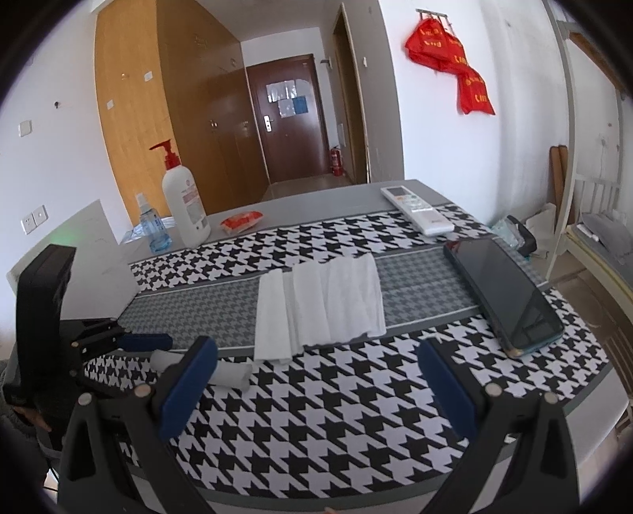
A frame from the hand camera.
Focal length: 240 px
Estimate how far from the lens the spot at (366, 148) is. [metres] 1.850 m.
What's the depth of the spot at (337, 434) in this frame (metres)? 0.128 m.
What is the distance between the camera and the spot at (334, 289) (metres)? 0.238 m.
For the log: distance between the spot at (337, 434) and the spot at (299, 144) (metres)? 3.867 m.
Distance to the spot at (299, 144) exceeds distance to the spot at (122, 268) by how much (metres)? 3.122 m.
